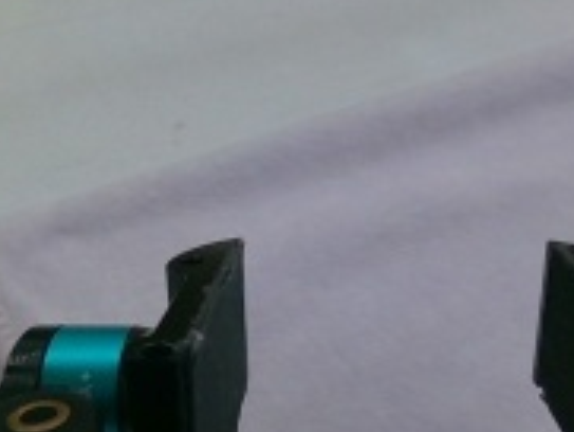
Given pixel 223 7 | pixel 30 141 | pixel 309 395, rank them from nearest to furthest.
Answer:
pixel 309 395
pixel 30 141
pixel 223 7

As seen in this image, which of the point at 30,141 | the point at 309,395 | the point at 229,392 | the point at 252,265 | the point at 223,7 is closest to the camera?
the point at 229,392

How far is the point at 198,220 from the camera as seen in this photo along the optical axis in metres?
0.20

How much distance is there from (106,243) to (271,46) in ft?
0.36

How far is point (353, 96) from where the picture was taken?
0.802 feet

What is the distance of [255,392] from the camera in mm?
161

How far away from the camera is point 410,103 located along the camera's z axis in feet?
0.81

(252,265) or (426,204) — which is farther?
(426,204)

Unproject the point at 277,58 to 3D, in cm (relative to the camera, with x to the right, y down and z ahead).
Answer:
(-0.3, -5.6, 25.3)

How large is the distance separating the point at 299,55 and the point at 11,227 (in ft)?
0.40

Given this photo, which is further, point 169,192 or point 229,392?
point 169,192

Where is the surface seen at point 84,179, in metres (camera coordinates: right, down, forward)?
(-0.057, -0.010, 0.200)

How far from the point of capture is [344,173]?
21.7 centimetres

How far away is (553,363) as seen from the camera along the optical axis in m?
0.10

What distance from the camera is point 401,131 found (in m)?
0.23

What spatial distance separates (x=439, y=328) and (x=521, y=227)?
0.172ft

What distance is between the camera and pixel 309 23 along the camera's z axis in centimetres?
27.2

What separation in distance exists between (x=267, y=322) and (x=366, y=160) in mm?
72

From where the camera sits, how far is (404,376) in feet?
0.56

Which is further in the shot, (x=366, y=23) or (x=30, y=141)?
(x=366, y=23)

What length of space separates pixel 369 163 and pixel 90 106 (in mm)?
89

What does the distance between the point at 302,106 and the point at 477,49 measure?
87mm

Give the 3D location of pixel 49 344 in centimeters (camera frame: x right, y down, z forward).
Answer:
(-2.8, 1.5, 8.2)
